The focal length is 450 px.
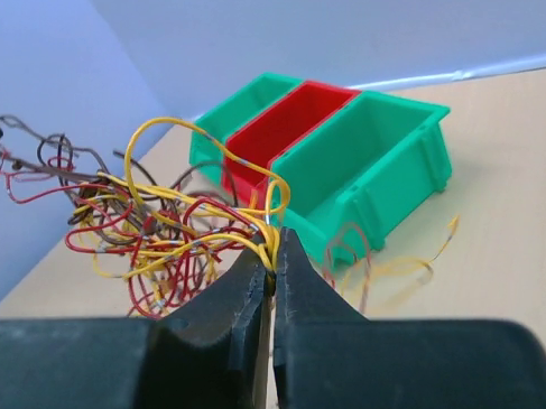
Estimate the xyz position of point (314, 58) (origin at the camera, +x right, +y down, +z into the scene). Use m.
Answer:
(0.067, -0.234, 0.698)

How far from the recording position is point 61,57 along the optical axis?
2.613ft

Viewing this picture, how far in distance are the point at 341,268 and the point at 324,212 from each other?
86 millimetres

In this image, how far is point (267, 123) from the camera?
0.573 meters

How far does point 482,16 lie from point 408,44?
104 mm

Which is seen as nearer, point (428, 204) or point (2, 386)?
point (2, 386)

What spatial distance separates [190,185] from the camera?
2.196ft

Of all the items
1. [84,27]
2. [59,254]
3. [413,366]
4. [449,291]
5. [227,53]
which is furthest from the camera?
[84,27]

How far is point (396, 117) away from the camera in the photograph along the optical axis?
1.474 feet

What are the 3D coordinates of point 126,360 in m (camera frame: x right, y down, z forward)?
(-0.011, 0.011, 0.033)

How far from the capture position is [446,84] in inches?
22.31

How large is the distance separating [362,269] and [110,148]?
2.125 ft

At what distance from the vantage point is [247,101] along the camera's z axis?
0.681m

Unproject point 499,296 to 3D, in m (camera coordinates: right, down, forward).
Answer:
(0.168, 0.068, 0.322)

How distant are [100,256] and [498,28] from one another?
0.609 meters

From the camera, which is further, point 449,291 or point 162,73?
point 162,73

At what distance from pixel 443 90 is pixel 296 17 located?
250mm

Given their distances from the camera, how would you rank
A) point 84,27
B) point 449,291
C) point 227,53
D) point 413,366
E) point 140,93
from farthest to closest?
1. point 140,93
2. point 84,27
3. point 227,53
4. point 449,291
5. point 413,366

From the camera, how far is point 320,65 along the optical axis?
2.302ft

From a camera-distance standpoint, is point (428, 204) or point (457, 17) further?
point (457, 17)

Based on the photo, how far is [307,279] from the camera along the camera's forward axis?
0.329 feet

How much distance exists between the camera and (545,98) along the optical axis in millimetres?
459

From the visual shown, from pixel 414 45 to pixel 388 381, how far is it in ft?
2.122
